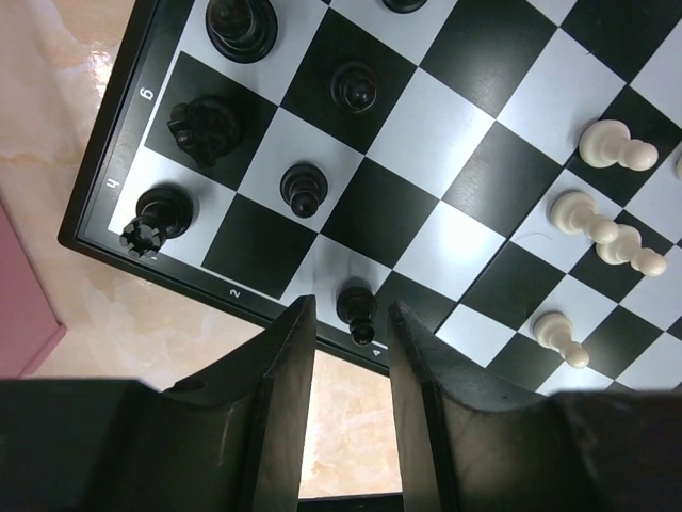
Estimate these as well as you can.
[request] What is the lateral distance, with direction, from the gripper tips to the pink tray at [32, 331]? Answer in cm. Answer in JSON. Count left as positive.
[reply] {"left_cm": 11.9}
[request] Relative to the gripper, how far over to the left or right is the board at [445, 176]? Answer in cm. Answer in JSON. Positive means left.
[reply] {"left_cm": -3.3}
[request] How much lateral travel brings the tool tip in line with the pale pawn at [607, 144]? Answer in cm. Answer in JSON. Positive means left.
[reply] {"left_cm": -8.4}
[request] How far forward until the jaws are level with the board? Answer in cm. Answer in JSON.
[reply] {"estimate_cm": 3.2}
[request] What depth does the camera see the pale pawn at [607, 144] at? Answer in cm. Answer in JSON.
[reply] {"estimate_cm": 13.4}
